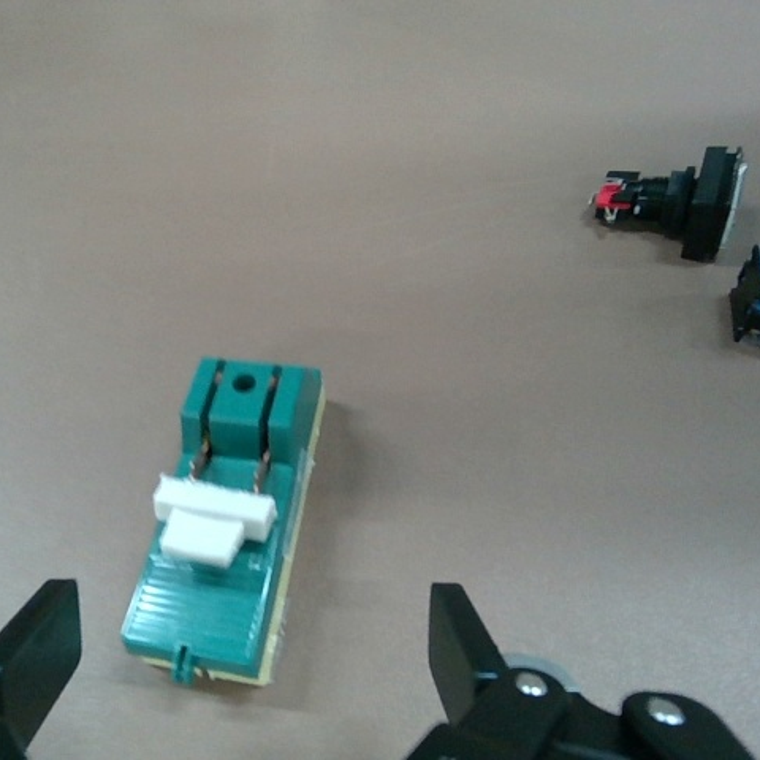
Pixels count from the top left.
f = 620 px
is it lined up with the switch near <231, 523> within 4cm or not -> Yep.
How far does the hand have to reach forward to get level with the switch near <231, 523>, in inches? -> Approximately 1.2in.
